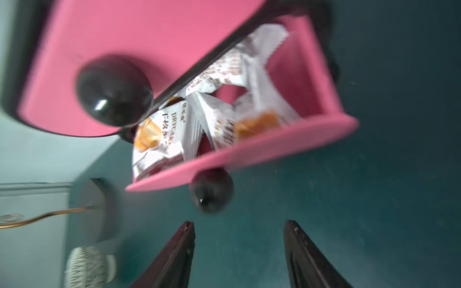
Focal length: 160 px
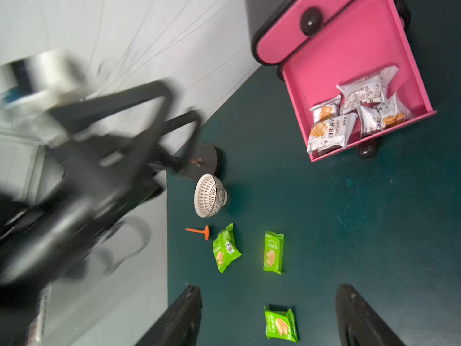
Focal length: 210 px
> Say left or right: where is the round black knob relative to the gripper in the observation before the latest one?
left
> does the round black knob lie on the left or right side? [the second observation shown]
right
